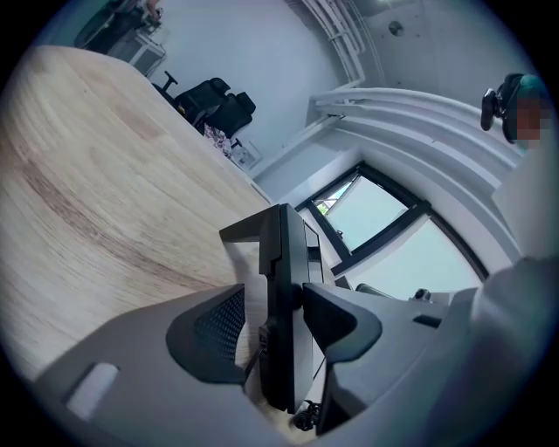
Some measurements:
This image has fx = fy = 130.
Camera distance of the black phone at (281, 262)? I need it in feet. It's about 0.3 feet away.
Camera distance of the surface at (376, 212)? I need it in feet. It's about 4.1 feet away.
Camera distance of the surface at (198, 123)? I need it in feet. It's about 4.4 feet away.
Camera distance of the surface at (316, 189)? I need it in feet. It's about 5.2 feet away.
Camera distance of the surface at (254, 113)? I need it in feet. It's about 5.5 feet away.
